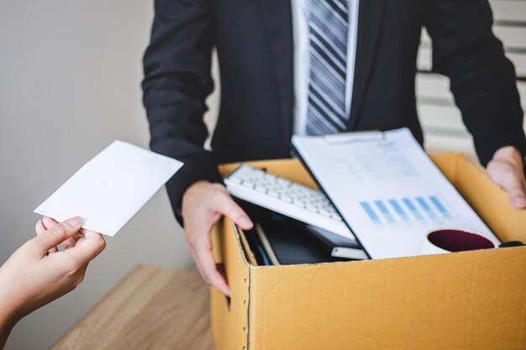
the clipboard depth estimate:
1.100 m
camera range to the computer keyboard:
1.046 m
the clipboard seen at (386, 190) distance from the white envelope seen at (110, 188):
0.412 m
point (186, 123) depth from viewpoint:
1.220 m
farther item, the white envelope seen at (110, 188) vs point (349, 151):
point (349, 151)
